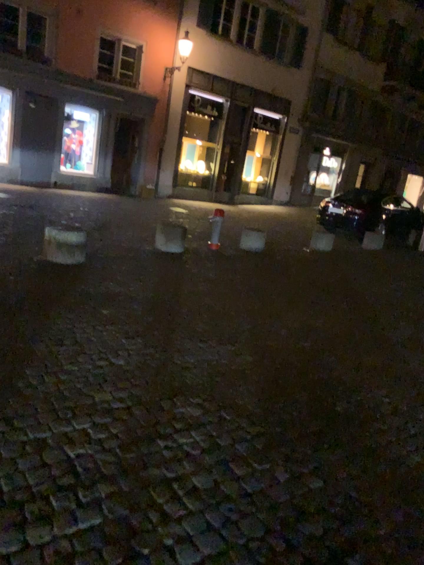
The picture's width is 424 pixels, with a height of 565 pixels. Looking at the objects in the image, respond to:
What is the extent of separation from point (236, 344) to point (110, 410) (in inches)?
57.3

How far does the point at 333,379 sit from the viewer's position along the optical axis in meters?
3.29

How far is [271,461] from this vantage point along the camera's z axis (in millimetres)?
2229

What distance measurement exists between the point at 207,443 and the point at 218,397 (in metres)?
0.50

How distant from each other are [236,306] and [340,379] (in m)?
1.62

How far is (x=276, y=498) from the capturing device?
6.43 ft

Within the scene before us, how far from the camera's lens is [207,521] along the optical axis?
70.2 inches

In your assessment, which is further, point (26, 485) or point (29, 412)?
point (29, 412)

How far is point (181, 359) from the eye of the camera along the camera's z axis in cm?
326

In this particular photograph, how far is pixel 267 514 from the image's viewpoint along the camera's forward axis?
6.12 feet

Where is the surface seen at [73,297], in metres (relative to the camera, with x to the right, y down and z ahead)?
(-1.23, 0.19, 4.17)

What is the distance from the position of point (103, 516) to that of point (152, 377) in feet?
4.00

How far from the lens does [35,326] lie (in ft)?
11.3

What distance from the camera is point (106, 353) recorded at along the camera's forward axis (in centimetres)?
319

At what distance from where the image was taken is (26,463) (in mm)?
1979

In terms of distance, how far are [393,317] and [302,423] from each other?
2722 mm

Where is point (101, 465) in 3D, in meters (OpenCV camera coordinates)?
(-0.47, 0.82, 2.02)

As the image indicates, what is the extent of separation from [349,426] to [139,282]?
2.88 meters

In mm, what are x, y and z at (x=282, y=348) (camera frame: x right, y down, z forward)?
(575, 583, 3762)
